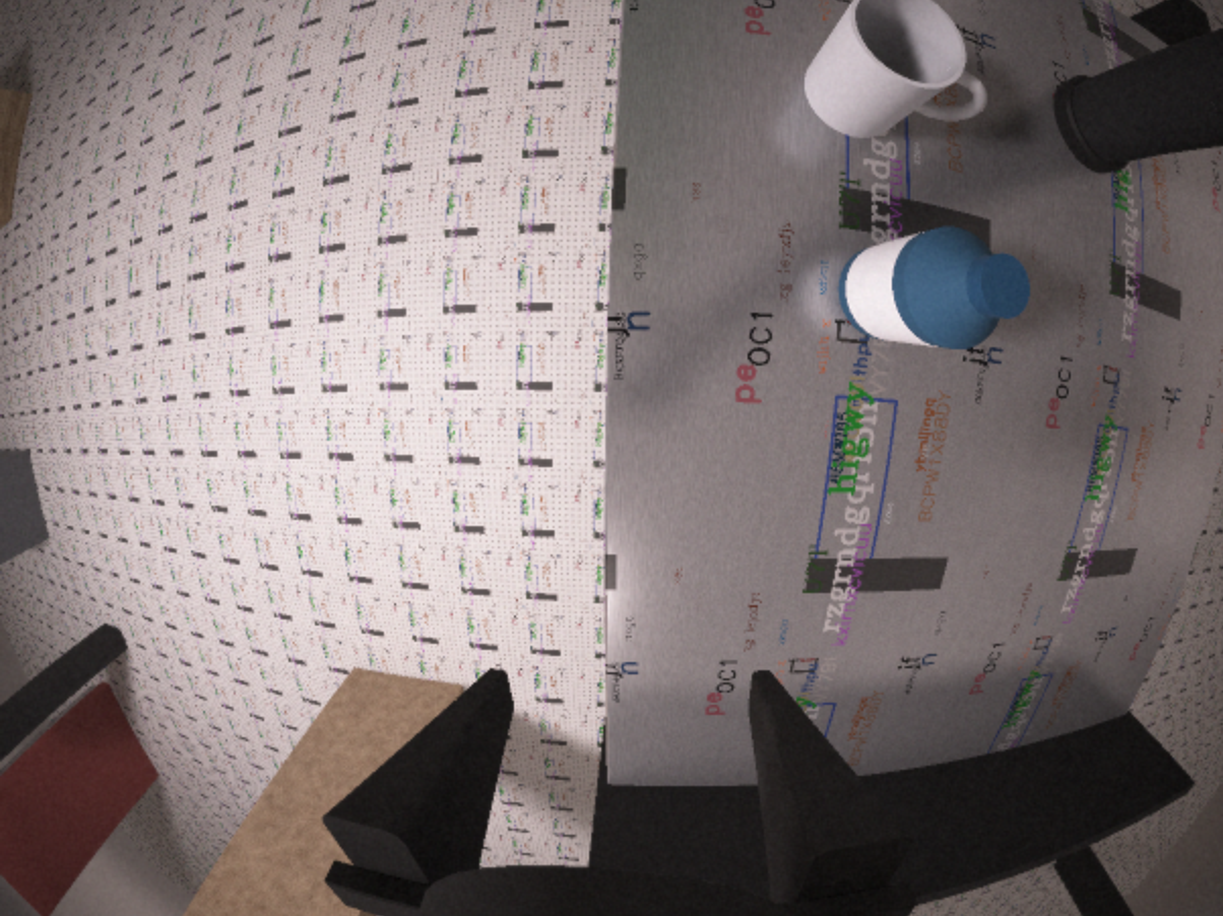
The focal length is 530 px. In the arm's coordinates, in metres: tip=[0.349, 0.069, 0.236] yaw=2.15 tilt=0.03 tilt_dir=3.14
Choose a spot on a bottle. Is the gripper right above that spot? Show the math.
Bottle: pixel (933, 289)
Going straight down, the gripper lands at: (644, 456)
Error right in the image ≈ 0.144 m
Error up in the image ≈ 0.112 m
Image right, in the arm's axes = (cos(yaw), sin(yaw)) = (cos(2.15), sin(2.15)) = (-0.547, 0.837)
Image up, in the arm's axes = (-sin(yaw), cos(yaw)) = (-0.837, -0.547)
Move = error right × image right + error up × image up = 0.144 × (-0.547, 0.837) + 0.112 × (-0.837, -0.547) = (-0.173, 0.059) m
Target = tip + move = (0.349, 0.069) + (-0.173, 0.059) = (0.176, 0.128) m
Length of the move = √((-0.173)² + 0.059²) = 0.183 m
Lined up (within 0.02 m)? 0.183 ≥ 0.02, so no
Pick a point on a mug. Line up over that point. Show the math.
Mug: pixel (905, 47)
Going straight down, the gripper lands at: (644, 456)
Error right in the image ≈ 0.177 m
Error up in the image ≈ 0.288 m
Image right, in the arm's axes = (cos(yaw), sin(yaw)) = (cos(2.15), sin(2.15)) = (-0.547, 0.837)
Image up, in the arm's axes = (-sin(yaw), cos(yaw)) = (-0.837, -0.547)
Move = error right × image right + error up × image up = 0.177 × (-0.547, 0.837) + 0.288 × (-0.837, -0.547) = (-0.338, -0.009) m
Target = tip + move = (0.349, 0.069) + (-0.338, -0.009) = (0.011, 0.060) m
Length of the move = √((-0.338)² + (-0.009)²) = 0.338 m
Lined up before moving (within 0.02 m)? 0.338 ≥ 0.02, so no
